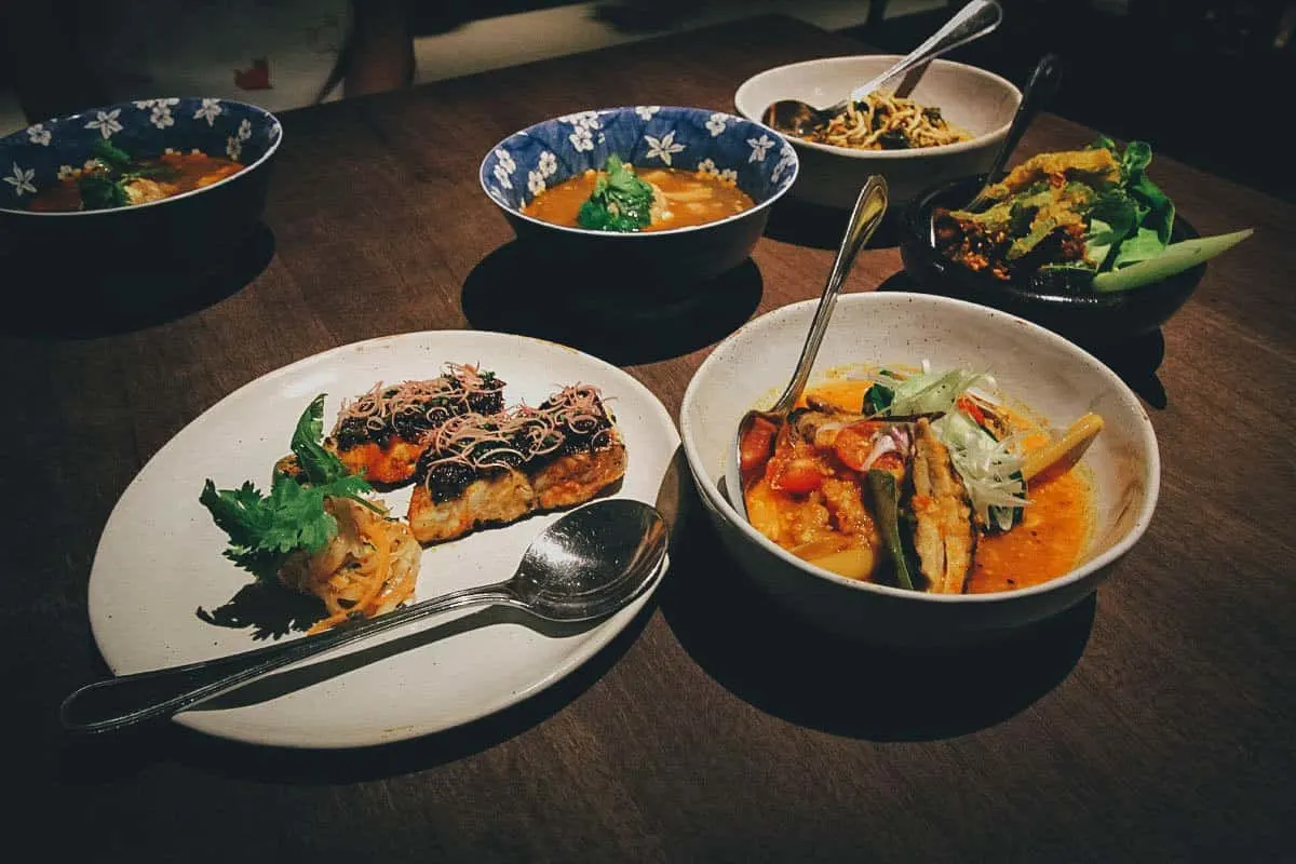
What distance separates the curry dish at (920, 485) from the camera?
Answer:
0.310 meters.
What distance separates the white bowl of curry at (932, 474) from the camera?
Answer:
0.314 meters.
What distance separates the silver spoon at (537, 586) from the camera?
Answer:
0.309 meters.
What distance separates the blue bowl with soup at (640, 190) from the camera?
Answer:
0.465 meters.
Tell me how wide the white bowl of curry at (932, 474) is.
Answer:
0.167 meters.
I need to know which is larger in reality, the silver spoon at (537, 586) or the blue bowl with soup at (640, 190).
Answer:
The silver spoon.
